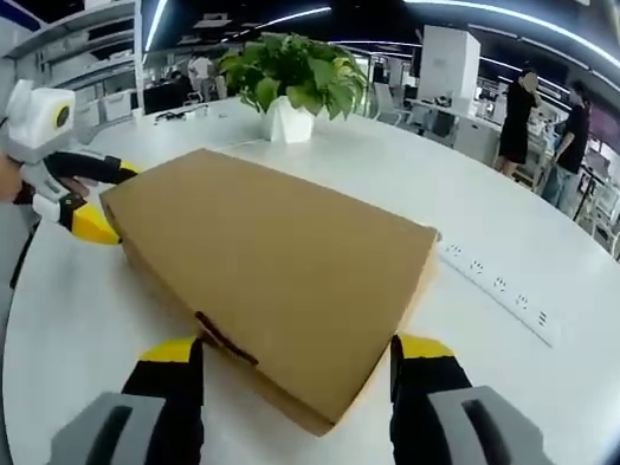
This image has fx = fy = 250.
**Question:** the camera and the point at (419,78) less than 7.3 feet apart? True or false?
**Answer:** false

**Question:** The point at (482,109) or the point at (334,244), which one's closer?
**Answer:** the point at (334,244)

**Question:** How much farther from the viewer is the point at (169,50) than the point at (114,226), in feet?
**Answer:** 13.7 feet

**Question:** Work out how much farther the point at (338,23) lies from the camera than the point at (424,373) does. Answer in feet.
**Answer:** 14.0 feet

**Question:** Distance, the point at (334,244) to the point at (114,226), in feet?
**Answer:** 0.7 feet

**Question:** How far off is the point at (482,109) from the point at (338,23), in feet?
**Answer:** 12.4 feet

